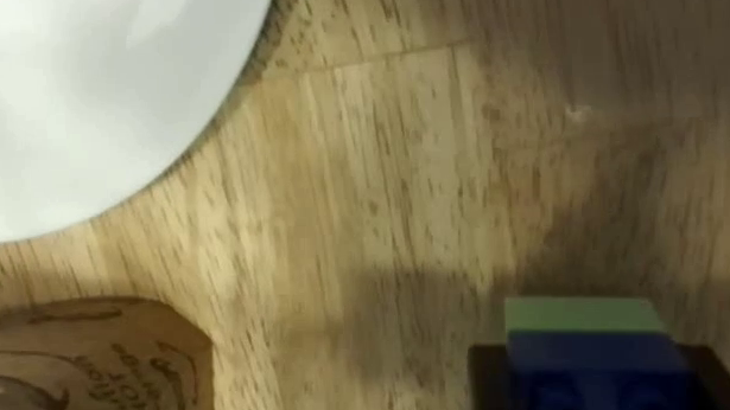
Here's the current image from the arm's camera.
Tell me whether the surface at x=393, y=66 is closer to the camera than the surface at x=602, y=386. Answer: nope
If I drew a straight line from the surface at x=113, y=382 to the surface at x=30, y=149, how long would it be? Give it in cm. A rough figure will do. Answer: around 6 cm
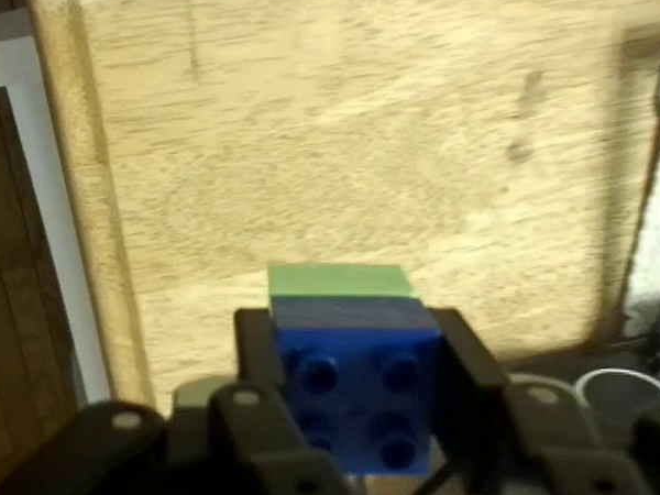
Tell me whether the surface at x=58, y=387 is closer to the camera than the stacked blocks @ x=362, y=392. Answer: nope
If I drew a straight line from the surface at x=362, y=289 to the stacked blocks @ x=362, y=392, how long would it be? Give it in cm. A rough figure will do. Answer: around 3 cm
